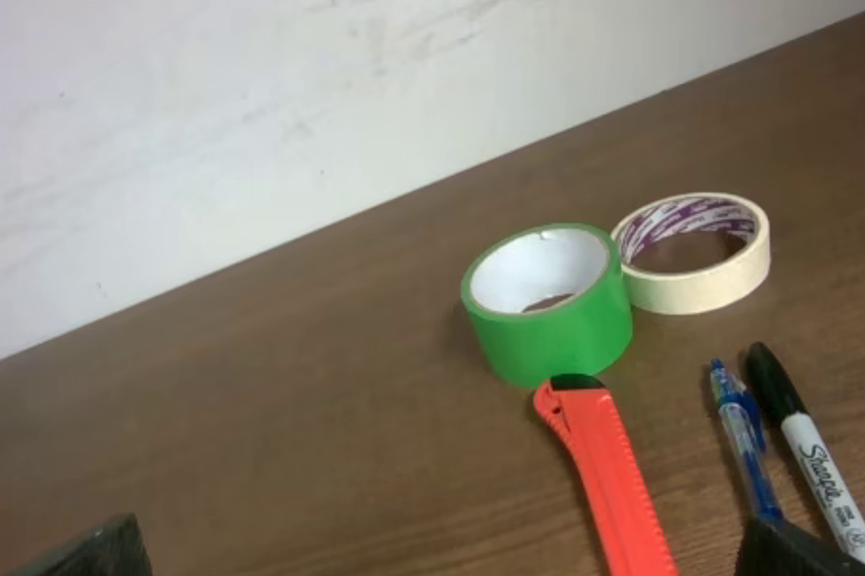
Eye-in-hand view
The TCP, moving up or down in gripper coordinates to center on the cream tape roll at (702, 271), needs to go 4 centimetres down.
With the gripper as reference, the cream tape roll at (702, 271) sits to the right.
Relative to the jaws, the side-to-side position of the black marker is 14 centimetres to the right.
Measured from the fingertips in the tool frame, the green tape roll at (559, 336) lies 6 centimetres to the right, 7 centimetres down and 21 centimetres forward.
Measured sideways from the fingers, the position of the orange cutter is 7 centimetres to the right.
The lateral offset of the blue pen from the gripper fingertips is 13 centimetres to the right.
